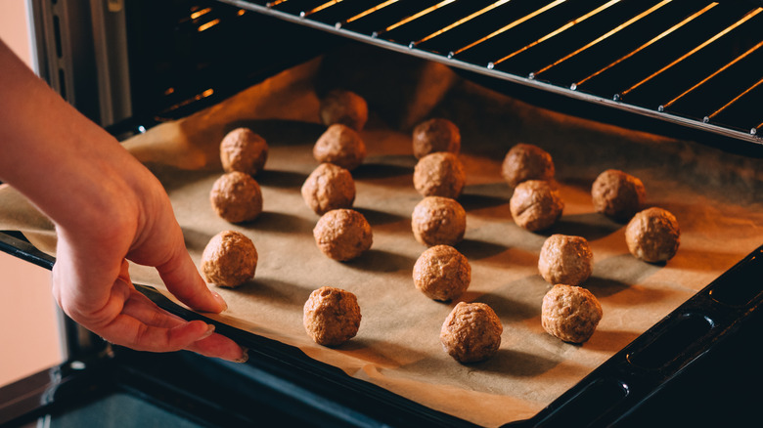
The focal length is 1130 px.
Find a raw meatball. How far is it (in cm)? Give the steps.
Pixel: (471, 332)
Endpoints: (445, 351), (496, 315)
Size in the image = sqrt((496 - 445)^2 + (351 - 315)^2) = 62 px
Actual size: about 3.9 cm
Depth = focal length * actual size / size in the image = 1130 * 3.9 / 62 = 71.1 cm
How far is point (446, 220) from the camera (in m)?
0.817
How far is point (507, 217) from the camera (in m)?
0.874
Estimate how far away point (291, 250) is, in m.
0.828
